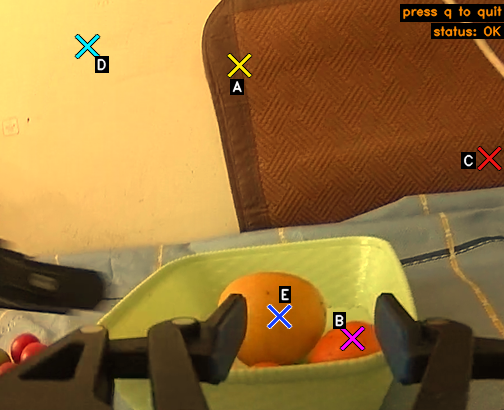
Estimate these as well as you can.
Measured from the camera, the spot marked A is 41.2 cm away.
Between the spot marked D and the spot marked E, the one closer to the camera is the spot marked E.
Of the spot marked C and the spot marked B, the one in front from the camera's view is the spot marked B.
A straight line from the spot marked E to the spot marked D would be 42.4 cm long.
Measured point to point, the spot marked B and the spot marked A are 30.7 cm apart.
